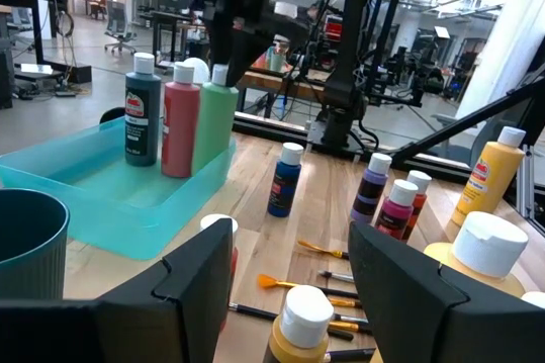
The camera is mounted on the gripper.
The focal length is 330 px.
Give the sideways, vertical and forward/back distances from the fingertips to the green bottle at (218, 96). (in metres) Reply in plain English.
Roughly 0.071 metres to the left, 0.015 metres up and 0.361 metres forward.
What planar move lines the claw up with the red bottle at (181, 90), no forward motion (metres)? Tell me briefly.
0.124 metres to the left and 0.023 metres up.
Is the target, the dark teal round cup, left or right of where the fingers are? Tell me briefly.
I'd say left.
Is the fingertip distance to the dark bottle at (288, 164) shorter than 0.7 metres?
yes
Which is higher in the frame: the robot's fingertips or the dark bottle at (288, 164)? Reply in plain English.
The dark bottle at (288, 164) is higher in the frame.
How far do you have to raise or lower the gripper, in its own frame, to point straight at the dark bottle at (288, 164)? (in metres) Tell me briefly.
It's 0.067 metres down in the gripper's frame.
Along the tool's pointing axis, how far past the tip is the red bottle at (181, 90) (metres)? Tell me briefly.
Approximately 0.370 metres.
